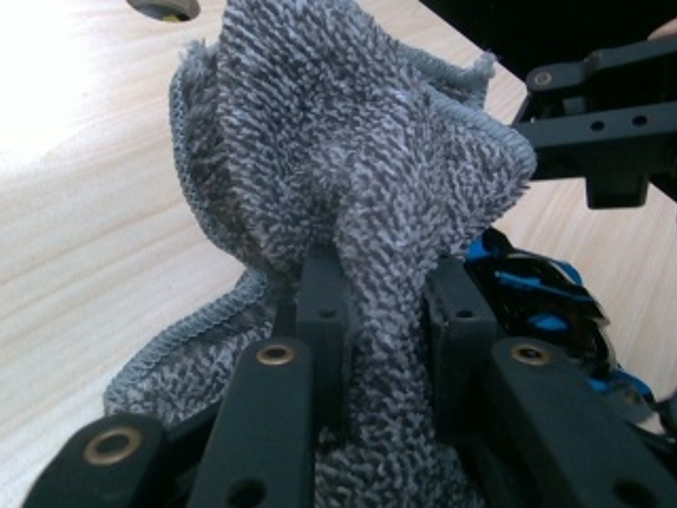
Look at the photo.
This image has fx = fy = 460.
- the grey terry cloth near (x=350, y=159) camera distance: 9.1 cm
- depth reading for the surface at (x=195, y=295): 20.1 cm
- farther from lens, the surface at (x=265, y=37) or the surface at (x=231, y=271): the surface at (x=231, y=271)
